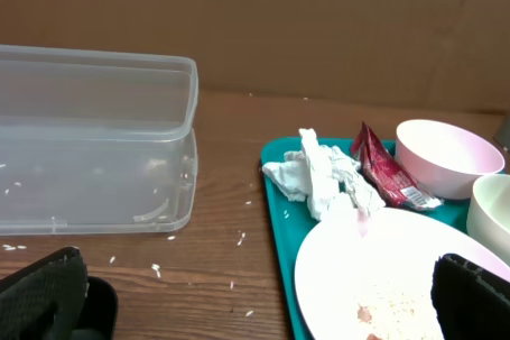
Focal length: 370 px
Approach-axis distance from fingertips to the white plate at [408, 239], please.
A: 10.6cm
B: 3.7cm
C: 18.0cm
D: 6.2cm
C
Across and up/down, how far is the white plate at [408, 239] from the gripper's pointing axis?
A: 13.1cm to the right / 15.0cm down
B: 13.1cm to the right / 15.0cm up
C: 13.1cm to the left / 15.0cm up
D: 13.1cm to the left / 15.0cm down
A
